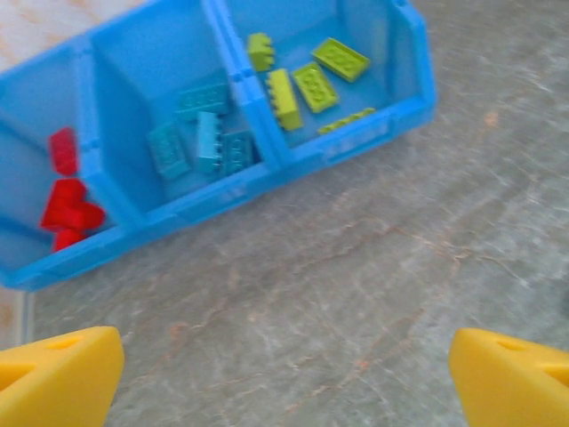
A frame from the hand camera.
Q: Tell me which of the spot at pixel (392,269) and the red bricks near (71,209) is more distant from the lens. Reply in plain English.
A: That would be the red bricks near (71,209).
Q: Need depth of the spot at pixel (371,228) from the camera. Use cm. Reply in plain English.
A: Approximately 33.8 cm.
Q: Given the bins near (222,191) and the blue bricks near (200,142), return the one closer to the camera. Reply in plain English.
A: It looks like the bins is nearer.
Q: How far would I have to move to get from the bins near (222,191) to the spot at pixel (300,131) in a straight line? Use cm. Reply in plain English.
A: About 12.6 cm.
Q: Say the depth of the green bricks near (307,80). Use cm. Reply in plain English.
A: The camera is 41.0 cm from the green bricks near (307,80).
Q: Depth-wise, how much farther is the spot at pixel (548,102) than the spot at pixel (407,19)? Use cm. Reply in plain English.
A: by 6.1 cm
